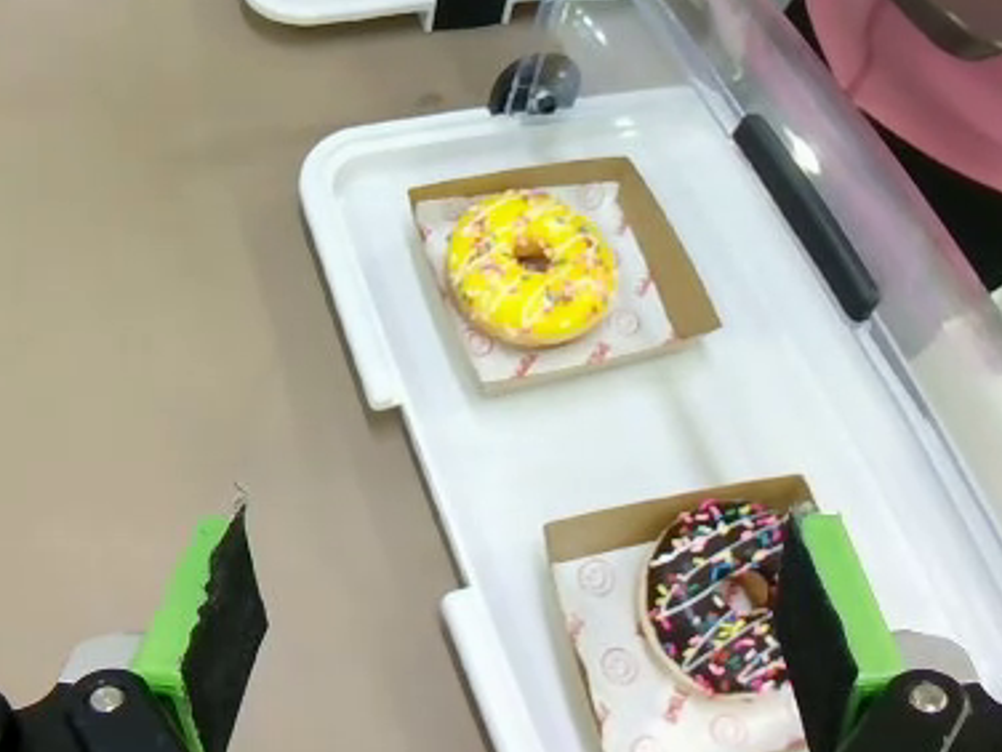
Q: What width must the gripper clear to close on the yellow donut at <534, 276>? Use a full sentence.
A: For the yellow donut at <534, 276>, the width is 9.4 cm.
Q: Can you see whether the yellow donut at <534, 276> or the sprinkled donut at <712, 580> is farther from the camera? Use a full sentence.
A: Comparing the sprinkled donut at <712, 580> and the yellow donut at <534, 276>, the more distant object is the yellow donut.
